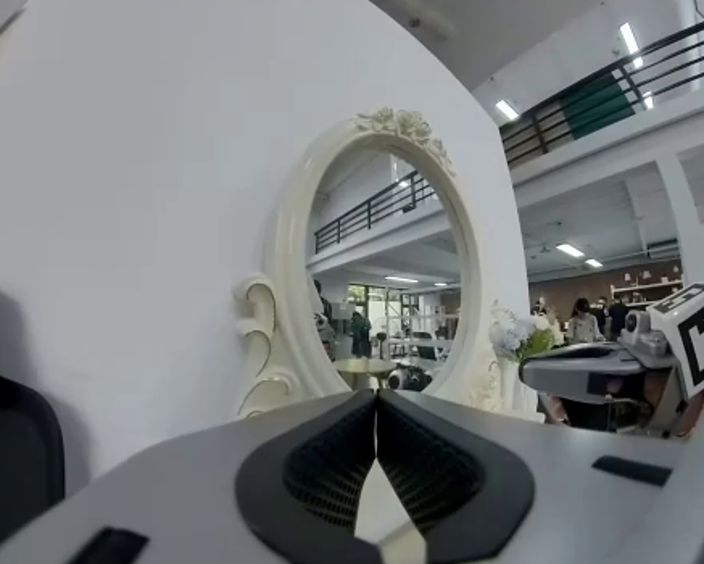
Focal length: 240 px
Find the distance between the spot at pixel (479, 74) and the camera. Answer in meters. Answer in a sentence.
From where the picture was taken, the spot at pixel (479, 74) is about 3.10 m away.

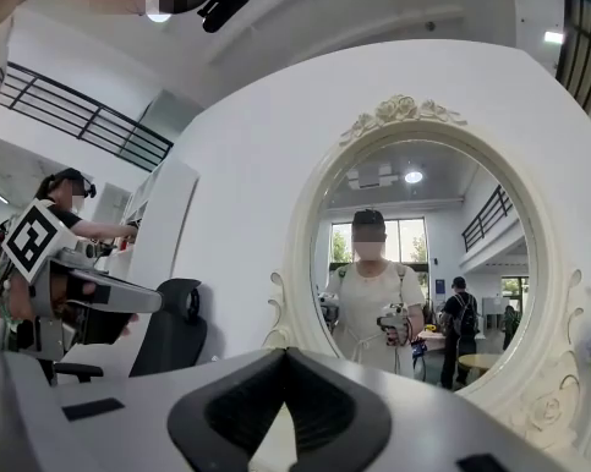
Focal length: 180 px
Find the distance between the spot at pixel (168, 182) and the camera. Answer in meters. Answer in a sentence.
From where the picture was taken, the spot at pixel (168, 182) is about 1.03 m away.

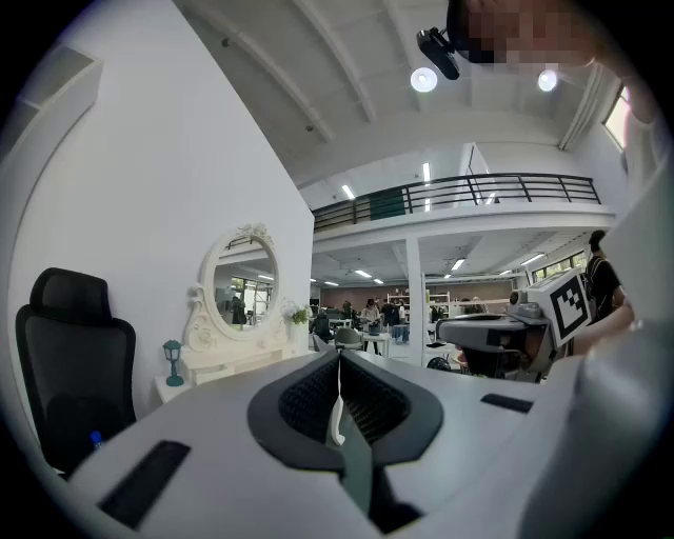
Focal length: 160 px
Find the distance between the spot at pixel (445, 163) and the camera. Answer in meters. Answer in a sentence.
From where the picture was taken, the spot at pixel (445, 163) is about 3.95 m away.

